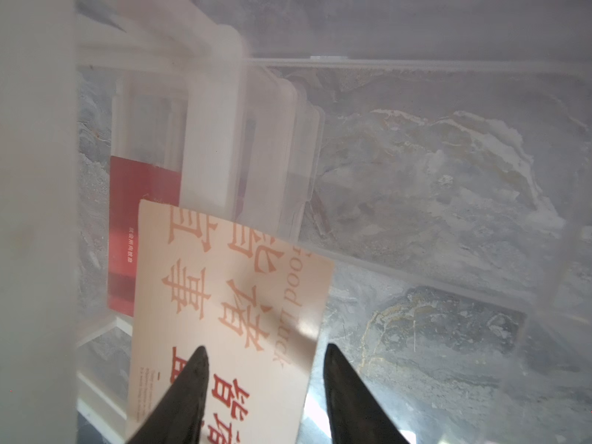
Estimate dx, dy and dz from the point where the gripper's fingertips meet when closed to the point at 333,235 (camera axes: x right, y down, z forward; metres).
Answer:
(0.044, -0.038, 0.144)

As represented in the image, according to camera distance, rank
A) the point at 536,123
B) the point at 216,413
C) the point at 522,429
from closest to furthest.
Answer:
the point at 216,413, the point at 536,123, the point at 522,429

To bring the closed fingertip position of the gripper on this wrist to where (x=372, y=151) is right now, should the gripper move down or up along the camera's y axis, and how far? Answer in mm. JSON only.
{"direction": "up", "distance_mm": 106}

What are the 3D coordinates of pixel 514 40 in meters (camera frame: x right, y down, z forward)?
(0.145, -0.114, 0.183)

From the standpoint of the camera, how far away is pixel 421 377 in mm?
230

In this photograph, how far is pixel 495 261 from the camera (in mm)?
203

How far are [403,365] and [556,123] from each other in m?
0.201

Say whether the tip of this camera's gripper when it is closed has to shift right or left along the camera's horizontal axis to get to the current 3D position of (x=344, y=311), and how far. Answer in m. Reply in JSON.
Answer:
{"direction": "right", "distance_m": 0.055}

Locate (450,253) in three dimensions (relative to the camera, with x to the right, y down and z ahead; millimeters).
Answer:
(120, 23, 212)

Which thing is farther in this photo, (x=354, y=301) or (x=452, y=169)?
(x=354, y=301)

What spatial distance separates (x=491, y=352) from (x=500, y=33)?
215mm

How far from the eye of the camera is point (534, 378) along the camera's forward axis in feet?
0.672

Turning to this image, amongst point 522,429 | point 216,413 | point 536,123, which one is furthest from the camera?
point 522,429

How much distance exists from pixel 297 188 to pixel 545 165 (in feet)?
0.577

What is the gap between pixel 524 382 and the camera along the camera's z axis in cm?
20.7

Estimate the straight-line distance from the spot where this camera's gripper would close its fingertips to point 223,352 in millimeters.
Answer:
33

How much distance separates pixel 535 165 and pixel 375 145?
103 millimetres

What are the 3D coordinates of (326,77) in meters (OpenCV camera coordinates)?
(0.026, -0.120, 0.224)

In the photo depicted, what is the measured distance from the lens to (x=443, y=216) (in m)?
0.210

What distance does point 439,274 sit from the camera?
0.709 ft

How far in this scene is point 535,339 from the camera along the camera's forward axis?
7.95 inches

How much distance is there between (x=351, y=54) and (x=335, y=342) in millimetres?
246

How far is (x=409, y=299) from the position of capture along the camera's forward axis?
22.6 centimetres

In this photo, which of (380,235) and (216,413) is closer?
(216,413)

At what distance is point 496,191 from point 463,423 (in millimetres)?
177

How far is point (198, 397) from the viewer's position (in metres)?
0.067

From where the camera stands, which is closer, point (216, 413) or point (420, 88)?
point (216, 413)
